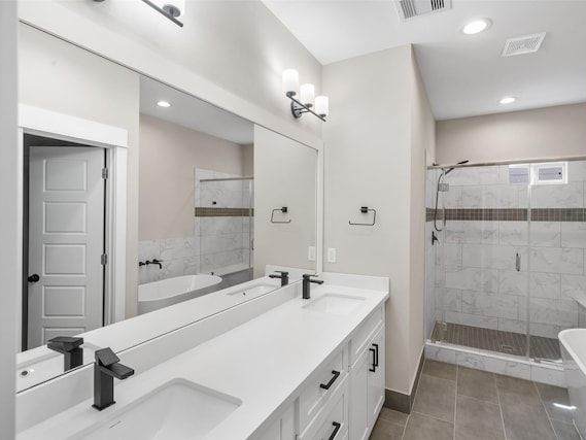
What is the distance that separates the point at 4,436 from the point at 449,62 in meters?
3.10

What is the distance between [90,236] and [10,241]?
83cm

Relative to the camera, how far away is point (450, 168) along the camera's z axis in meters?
3.37

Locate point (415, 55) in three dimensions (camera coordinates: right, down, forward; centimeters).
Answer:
(94, -126, 243)

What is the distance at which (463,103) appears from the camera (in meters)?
3.47

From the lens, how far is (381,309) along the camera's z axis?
221 centimetres

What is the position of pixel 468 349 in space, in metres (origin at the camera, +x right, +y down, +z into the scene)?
(1.67, 1.24, 3.01)

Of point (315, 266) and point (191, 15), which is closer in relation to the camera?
point (191, 15)

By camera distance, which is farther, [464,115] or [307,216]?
[464,115]

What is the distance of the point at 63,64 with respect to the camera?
3.13 feet

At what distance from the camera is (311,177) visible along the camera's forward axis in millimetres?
2453

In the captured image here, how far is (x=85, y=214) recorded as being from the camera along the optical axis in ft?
3.39

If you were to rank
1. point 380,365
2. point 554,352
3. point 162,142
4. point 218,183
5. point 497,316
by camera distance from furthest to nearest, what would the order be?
point 497,316 → point 554,352 → point 380,365 → point 218,183 → point 162,142

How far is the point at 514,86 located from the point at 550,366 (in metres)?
2.53

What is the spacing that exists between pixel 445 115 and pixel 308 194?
2557 mm

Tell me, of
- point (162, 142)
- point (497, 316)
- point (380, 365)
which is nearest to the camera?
point (162, 142)

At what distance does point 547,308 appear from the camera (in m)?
3.34

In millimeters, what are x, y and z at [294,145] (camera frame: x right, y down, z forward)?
(8, -515, 2221)

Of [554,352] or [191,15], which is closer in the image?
[191,15]

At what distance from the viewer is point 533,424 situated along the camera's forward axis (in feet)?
6.99

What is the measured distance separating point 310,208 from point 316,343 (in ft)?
4.01

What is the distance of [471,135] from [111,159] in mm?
4097

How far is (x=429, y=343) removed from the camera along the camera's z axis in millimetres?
3136
